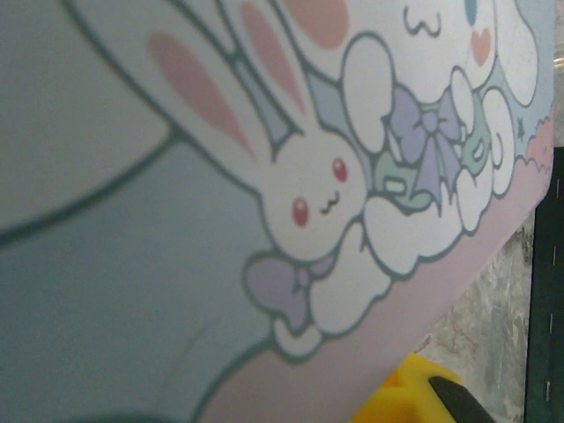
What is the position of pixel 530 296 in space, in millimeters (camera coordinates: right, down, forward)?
(296, 103, 415)

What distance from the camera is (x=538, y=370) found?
0.405m

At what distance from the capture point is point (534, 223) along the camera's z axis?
1.385 feet

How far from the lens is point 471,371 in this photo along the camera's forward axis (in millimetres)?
280

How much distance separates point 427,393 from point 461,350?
0.246m

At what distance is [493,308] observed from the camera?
31.7 cm

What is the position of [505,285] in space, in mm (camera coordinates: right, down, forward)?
(220, 73, 343)

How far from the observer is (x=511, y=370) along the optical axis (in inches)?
14.42

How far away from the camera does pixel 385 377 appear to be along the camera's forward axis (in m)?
0.060

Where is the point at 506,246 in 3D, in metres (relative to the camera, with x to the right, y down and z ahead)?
(0.218, 0.034, 0.339)

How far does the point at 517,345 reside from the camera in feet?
1.250

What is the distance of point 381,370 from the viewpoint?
2.58 inches

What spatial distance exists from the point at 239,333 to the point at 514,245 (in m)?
0.399

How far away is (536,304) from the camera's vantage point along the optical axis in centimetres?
41.4
